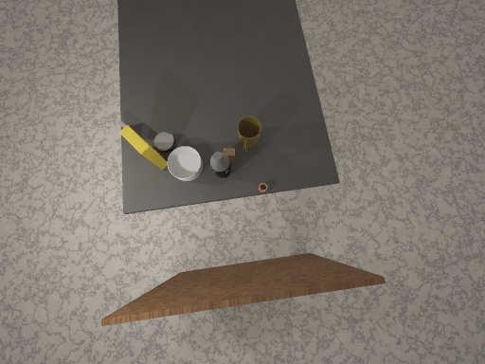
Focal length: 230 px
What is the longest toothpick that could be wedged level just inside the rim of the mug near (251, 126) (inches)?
3.5 in
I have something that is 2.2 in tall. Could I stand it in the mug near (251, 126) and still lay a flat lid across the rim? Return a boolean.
true
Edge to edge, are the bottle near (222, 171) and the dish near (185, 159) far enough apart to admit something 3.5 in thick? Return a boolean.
false
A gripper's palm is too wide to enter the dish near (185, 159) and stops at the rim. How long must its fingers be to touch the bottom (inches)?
2.1 in
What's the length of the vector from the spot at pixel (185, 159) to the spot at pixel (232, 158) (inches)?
8.2 in
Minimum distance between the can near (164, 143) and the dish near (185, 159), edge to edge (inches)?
1.2 in
